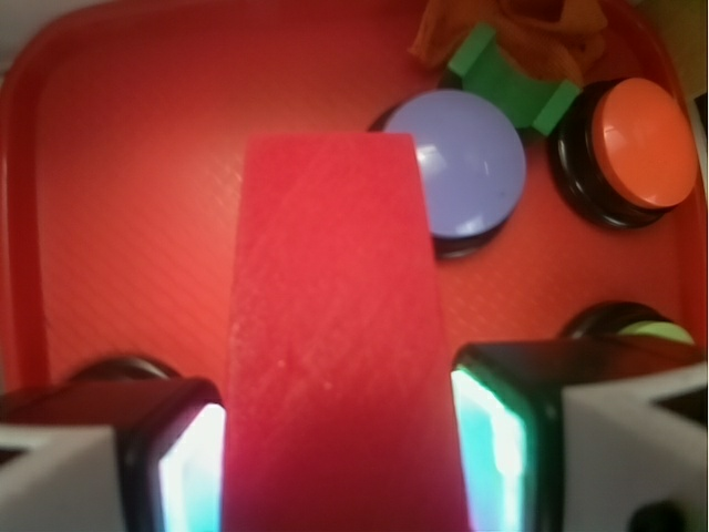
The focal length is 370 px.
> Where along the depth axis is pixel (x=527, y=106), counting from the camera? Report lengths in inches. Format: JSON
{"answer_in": 7.4}
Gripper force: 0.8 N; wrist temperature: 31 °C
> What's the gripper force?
0.8 N
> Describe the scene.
A long red block stands out in the middle of the view, between the two gripper fingers, above a red tray with raised edges. Around it are round push buttons with black bases, including lavender, orange and light green ones. A green block and a crumpled orange cloth are near the top right.
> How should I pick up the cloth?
Pinch a raised fold of the fabric and lift it gently.
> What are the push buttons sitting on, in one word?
Tray
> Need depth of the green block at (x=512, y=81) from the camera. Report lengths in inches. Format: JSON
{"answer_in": 7.4}
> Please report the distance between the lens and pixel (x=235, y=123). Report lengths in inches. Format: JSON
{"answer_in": 7.7}
